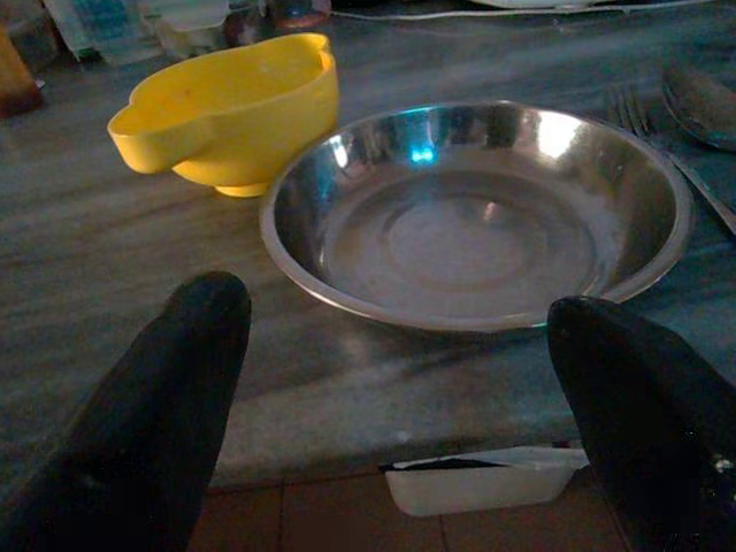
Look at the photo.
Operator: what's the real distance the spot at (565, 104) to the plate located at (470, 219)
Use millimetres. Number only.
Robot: 137
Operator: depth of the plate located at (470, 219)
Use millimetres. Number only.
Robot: 212
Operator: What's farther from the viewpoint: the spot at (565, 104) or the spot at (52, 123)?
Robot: spot at (52, 123)
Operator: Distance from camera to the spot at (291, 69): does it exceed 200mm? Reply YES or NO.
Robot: YES.
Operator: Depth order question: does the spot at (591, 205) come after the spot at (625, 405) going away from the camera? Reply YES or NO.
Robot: YES.
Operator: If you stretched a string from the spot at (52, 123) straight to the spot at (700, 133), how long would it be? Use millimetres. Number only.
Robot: 447
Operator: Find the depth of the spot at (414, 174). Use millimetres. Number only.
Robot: 231
